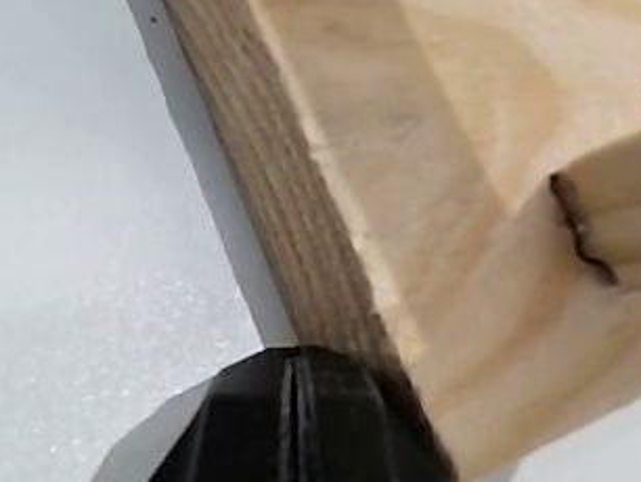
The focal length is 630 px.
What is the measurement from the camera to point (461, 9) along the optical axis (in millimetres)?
111

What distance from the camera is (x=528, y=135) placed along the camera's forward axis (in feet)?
0.345

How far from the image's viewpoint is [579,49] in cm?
11.7

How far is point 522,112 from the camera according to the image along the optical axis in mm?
107

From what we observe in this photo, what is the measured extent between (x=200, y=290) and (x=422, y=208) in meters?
0.038

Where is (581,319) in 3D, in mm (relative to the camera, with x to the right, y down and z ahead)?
(38, 12, 94)

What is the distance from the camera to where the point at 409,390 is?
0.269 ft

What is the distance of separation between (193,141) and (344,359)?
5.0cm

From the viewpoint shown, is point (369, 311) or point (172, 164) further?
point (172, 164)

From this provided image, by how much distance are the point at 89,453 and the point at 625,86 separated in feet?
0.350

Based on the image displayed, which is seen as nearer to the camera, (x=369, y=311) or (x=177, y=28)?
(x=369, y=311)

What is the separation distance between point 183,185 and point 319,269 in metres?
0.031

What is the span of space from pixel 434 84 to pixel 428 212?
0.073ft

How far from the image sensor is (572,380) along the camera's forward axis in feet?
0.297

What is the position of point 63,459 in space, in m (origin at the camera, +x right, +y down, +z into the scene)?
(-0.036, 0.031, 0.085)

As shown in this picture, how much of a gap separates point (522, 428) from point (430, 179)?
0.038 m

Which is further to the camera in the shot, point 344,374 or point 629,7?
point 629,7

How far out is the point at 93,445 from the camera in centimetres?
8.7

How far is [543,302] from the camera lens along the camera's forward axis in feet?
0.304

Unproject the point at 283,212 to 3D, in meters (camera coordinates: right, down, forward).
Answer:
(-0.006, -0.004, 0.099)

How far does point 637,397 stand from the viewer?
0.309 ft
